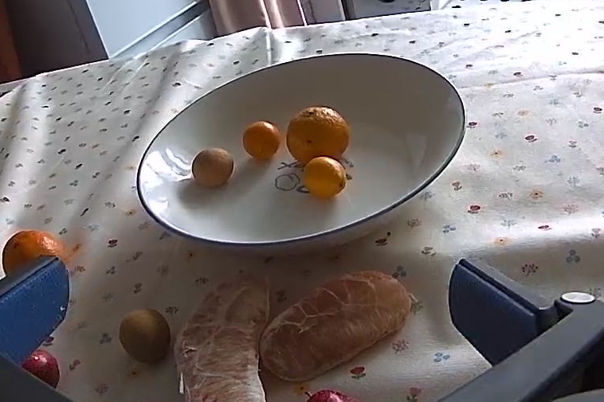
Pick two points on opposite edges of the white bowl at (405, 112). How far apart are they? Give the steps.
Physical size: about 20.2 cm
Edge pixels: (137, 182), (464, 127)
Size in the image = sqrt((464 - 137)^2 + (182 - 127)^2) = 332 px
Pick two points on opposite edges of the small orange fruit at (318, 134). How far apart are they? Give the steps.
Physical size: about 4.0 cm
Edge pixels: (286, 140), (348, 129)
Size in the image = sqrt((348 - 286)^2 + (140 - 129)^2) = 63 px
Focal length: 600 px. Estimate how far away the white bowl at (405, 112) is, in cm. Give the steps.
Distance = focal length * physical size / size in the image = 600 * 20.2 / 332 = 36.5 cm
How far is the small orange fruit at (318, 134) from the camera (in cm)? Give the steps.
Distance = focal length * physical size / size in the image = 600 * 4.0 / 63 = 38.1 cm
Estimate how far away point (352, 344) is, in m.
0.25
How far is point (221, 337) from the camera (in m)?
0.26
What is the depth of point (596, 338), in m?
0.07
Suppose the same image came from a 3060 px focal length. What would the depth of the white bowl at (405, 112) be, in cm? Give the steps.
Distance = focal length * physical size / size in the image = 3060 * 20.2 / 332 = 186.2 cm
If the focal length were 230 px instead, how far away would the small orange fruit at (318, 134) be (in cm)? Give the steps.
Distance = focal length * physical size / size in the image = 230 * 4.0 / 63 = 14.6 cm
